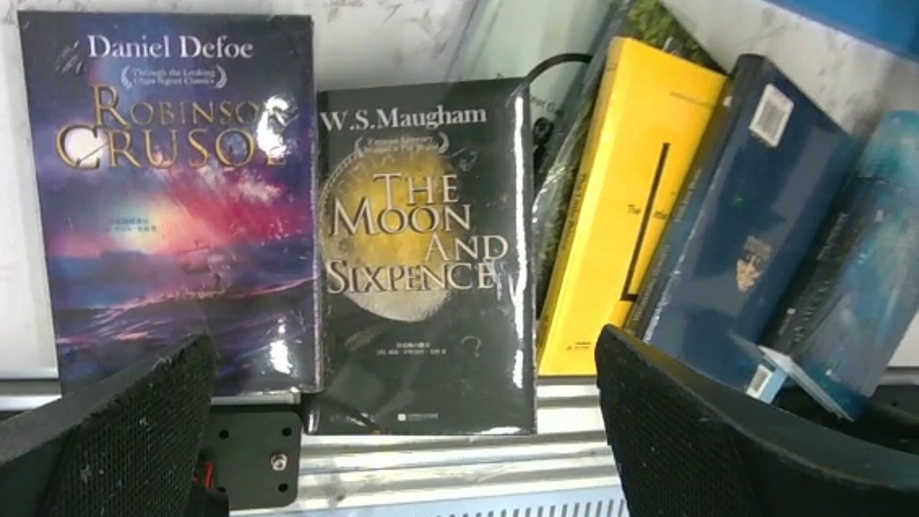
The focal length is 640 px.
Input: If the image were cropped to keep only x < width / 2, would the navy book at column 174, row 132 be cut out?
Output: no
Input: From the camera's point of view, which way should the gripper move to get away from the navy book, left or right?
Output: right
